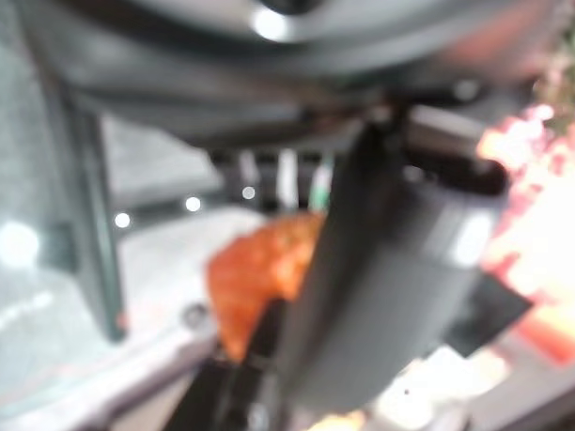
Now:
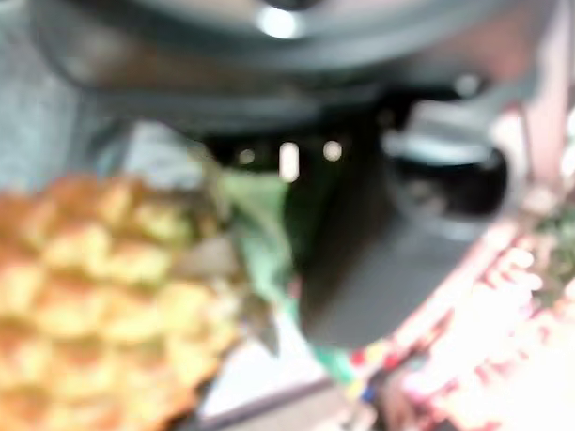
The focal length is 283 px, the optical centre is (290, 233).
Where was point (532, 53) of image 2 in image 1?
on the gripper
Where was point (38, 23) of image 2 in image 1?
on the gripper
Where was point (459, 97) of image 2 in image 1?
on the gripper
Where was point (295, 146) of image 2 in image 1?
on the gripper
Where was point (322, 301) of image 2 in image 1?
on the gripper
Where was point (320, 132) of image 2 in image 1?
on the gripper
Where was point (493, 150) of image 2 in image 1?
on the gripper
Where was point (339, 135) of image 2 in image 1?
on the gripper
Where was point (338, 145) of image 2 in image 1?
on the gripper
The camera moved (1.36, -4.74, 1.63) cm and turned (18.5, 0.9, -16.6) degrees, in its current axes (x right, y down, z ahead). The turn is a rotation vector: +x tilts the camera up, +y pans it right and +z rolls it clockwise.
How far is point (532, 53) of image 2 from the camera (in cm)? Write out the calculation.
Same point in image 1: it moves with the camera, so can't triangulate
Depth by eye ≈ 4.3 cm
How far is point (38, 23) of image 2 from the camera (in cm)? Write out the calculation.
Same point in image 1: it moves with the camera, so can't triangulate
Depth by eye ≈ 4.0 cm
